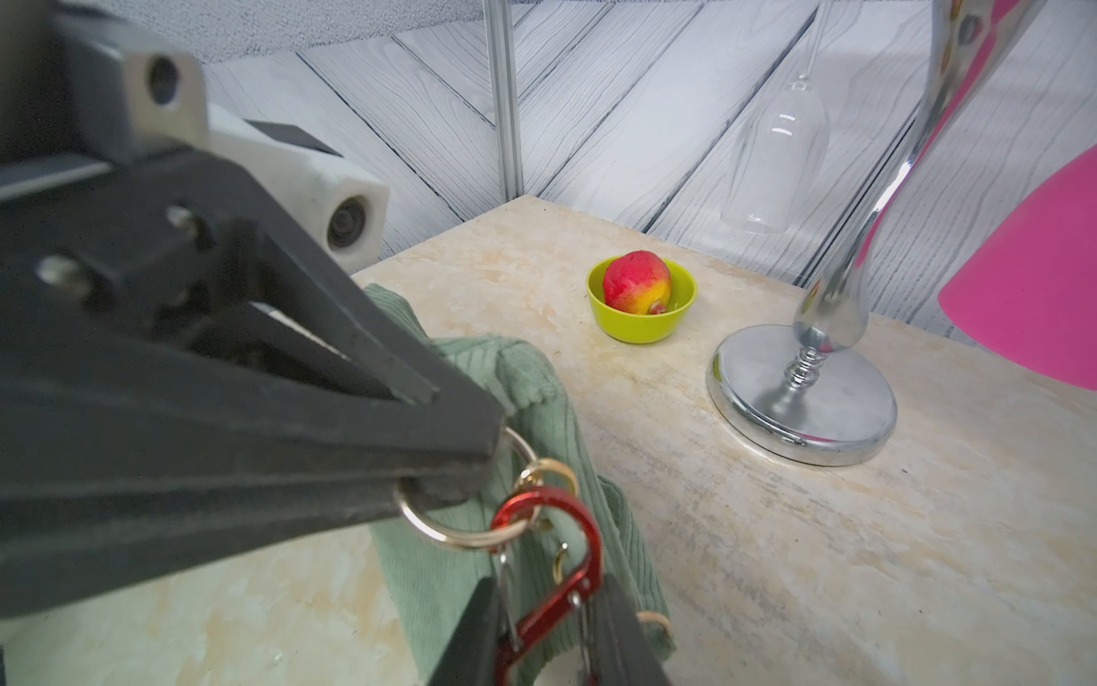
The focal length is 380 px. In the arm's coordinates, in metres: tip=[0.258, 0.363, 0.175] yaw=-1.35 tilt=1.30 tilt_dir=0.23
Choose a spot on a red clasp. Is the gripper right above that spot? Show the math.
Red clasp: pixel (591, 535)
Where the gripper would land: (545, 581)
Gap right in the picture: about 0.011 m
Gap up in the picture: about 0.002 m
Picture right, in the arm's axes = (cos(yaw), sin(yaw)) = (cos(-1.35), sin(-1.35)) = (0.219, -0.976)
Picture up, in the arm's axes = (-sin(yaw), cos(yaw)) = (0.976, 0.219)
Move = gap right * picture right + gap up * picture up = 0.011 * (0.219, -0.976) + 0.002 * (0.976, 0.219) = (0.004, -0.010) m
Target = tip + move = (0.258, 0.363) + (0.004, -0.010) = (0.262, 0.353) m
Length of the move = sqrt(0.004^2 + (-0.010)^2) = 0.011 m
Lined up (within 0.02 m)? 0.011 < 0.02, so yes
